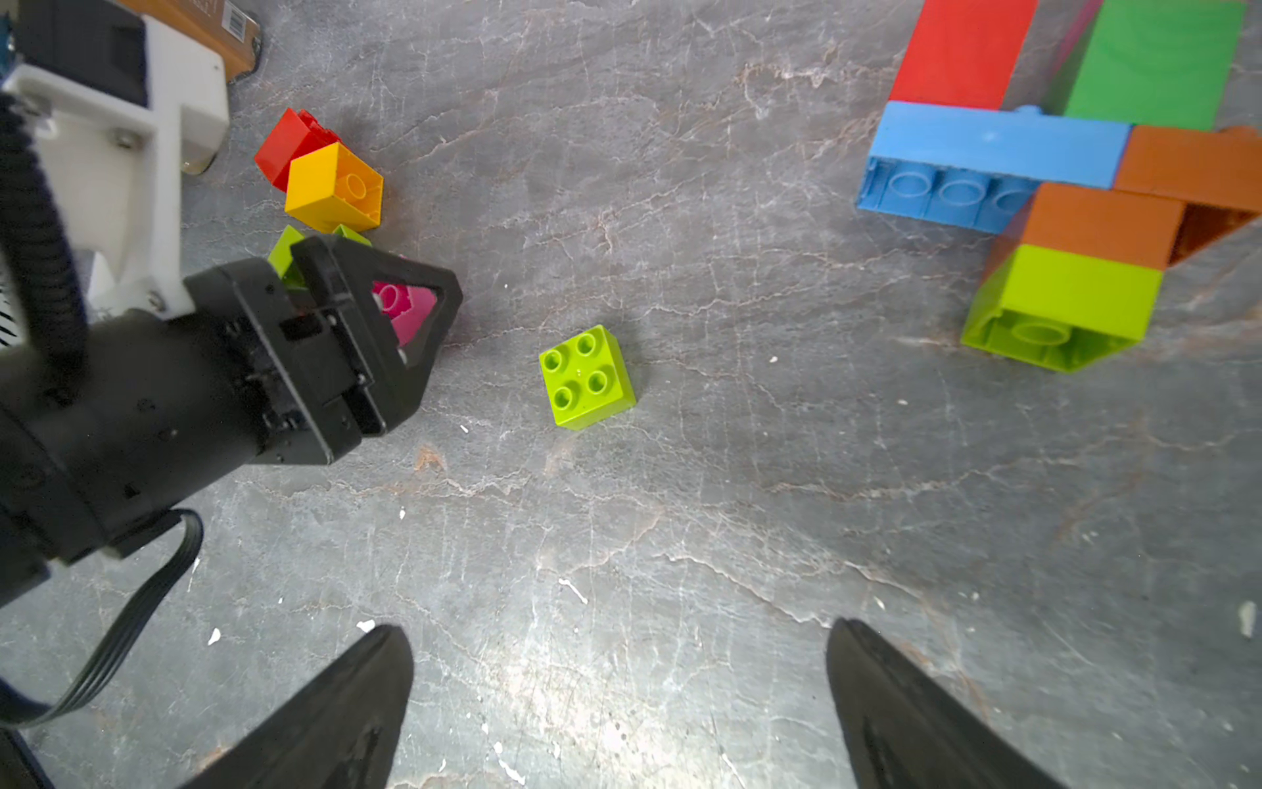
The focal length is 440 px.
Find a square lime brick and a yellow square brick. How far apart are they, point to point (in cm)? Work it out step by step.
Square lime brick: pixel (585, 371), depth ≈ 18.4 cm
Yellow square brick: pixel (335, 185), depth ≈ 24.6 cm
Gap in the image plane ≈ 17.5 cm
Depth gap = 24.6 - 18.4 = 6.2 cm
Distance = √(gap in the image plane² + depth gap²) = √(17.5² + 6.2²) = 18.6 cm
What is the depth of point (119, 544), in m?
0.128
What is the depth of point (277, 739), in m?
0.064
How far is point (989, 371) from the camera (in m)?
0.153
